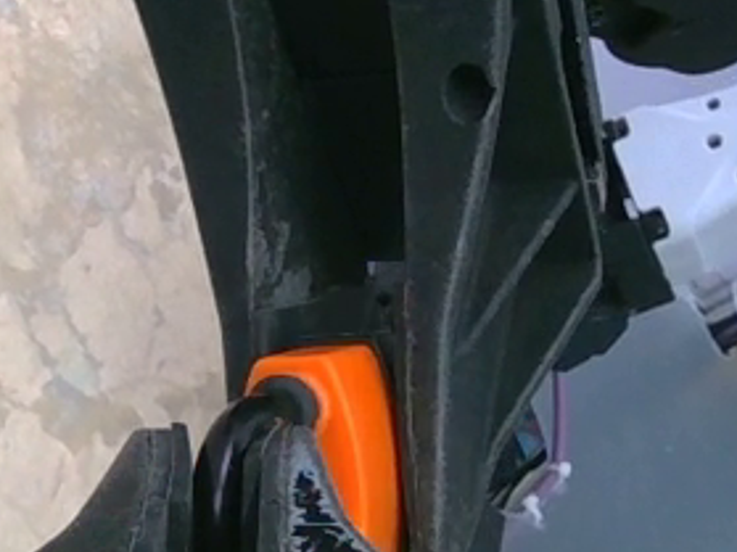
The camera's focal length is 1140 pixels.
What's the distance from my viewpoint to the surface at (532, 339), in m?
It's roughly 0.221 metres from the lens.
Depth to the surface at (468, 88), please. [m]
Somewhere near 0.188 metres.
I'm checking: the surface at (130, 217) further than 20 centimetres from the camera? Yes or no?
Yes
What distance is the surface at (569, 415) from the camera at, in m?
Estimated at 0.650 metres.
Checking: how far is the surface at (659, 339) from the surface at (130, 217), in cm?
Roughly 42.5 centimetres.
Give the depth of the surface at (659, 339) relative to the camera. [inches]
Maybe 30.8 inches.
